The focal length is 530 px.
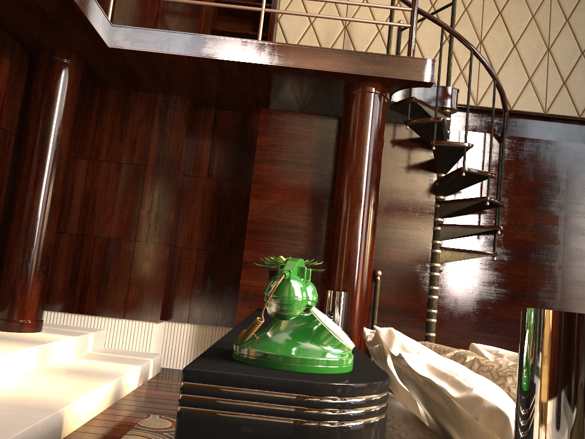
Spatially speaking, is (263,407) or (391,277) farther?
(391,277)

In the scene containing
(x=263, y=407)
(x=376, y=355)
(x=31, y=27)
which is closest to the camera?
(x=263, y=407)

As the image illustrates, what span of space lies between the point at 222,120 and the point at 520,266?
266 cm

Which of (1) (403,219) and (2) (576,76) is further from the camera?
(2) (576,76)

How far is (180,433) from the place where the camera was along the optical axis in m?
0.53

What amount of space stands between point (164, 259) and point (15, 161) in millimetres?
1262

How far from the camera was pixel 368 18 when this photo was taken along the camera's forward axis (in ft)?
15.4

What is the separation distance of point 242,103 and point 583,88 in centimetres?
299

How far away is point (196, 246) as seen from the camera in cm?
441

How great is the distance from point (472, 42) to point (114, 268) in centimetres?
360

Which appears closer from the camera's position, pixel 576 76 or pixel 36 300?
pixel 36 300

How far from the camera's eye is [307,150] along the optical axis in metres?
3.96

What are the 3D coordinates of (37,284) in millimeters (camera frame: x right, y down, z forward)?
(-1693, 429, 3503)

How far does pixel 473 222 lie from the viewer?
12.8 feet

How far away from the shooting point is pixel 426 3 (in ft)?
15.5

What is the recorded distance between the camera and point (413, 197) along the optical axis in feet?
12.9

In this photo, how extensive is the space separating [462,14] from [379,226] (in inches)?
88.2

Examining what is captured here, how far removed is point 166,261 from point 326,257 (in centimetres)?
128

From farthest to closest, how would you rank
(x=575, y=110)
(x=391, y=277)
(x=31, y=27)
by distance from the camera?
1. (x=575, y=110)
2. (x=391, y=277)
3. (x=31, y=27)

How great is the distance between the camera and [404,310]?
12.5ft

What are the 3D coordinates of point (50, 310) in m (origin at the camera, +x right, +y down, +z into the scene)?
(-1.88, 0.70, 4.09)

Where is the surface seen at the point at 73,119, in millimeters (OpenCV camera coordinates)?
(-1547, -705, 3736)

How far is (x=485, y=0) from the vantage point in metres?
4.74
